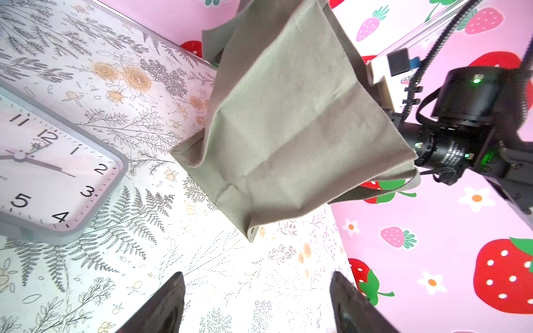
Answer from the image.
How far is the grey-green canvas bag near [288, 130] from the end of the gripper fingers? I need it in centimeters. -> 18.7 cm
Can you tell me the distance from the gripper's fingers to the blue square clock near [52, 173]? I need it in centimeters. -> 25.5 cm
